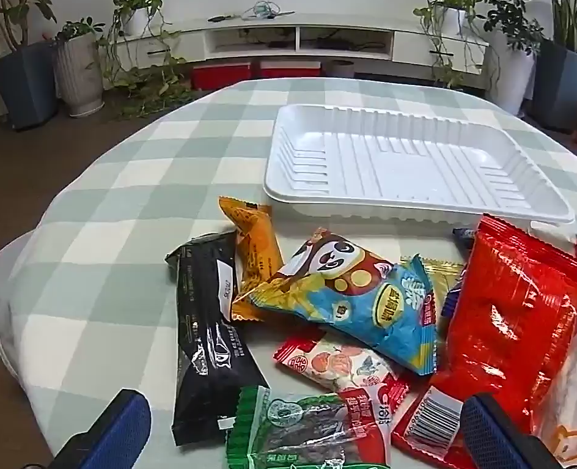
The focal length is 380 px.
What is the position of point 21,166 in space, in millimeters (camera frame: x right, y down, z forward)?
(-1376, -406, 1583)

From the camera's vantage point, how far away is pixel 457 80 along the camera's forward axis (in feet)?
5.886

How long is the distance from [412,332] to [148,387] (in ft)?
0.479

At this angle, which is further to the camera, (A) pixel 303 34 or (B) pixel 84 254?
(A) pixel 303 34

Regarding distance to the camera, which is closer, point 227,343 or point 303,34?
point 227,343

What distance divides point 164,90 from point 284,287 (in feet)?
6.384

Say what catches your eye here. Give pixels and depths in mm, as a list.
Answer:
- green snack pack (307,458): 141 mm
- big red bag (506,336): 142 mm
- white plastic tray (414,202): 269 mm
- long black pack (200,348): 174 mm
- orange pack (252,257): 229 mm

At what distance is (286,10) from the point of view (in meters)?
1.952

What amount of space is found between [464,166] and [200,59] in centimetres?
187.1

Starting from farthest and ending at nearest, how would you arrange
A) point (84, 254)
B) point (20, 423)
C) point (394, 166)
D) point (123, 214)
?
point (20, 423) → point (394, 166) → point (123, 214) → point (84, 254)

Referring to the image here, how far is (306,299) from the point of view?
7.67 inches

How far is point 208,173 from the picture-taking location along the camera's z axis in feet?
1.193

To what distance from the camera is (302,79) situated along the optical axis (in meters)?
0.583

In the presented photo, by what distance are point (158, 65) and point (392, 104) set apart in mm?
1767

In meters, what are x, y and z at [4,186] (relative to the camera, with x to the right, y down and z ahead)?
(-1.372, -0.285, 1.445)

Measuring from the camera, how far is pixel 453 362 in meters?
0.152

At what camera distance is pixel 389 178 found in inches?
13.76

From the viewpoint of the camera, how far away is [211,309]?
0.628 feet
